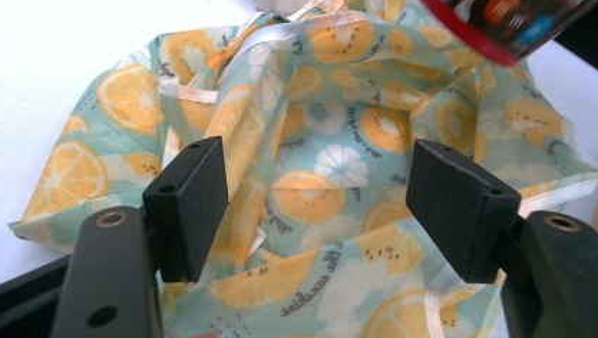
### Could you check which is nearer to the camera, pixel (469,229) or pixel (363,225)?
Looking at pixel (469,229) and pixel (363,225), what sits nearer the lens is pixel (469,229).

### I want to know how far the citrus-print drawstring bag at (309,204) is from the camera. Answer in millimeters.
The distance between the lens and the citrus-print drawstring bag at (309,204) is 183 millimetres.

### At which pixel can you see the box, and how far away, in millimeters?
I don't see the box anywhere in the frame.

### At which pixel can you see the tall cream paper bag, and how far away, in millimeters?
I can't tell, because I don't see any tall cream paper bag.

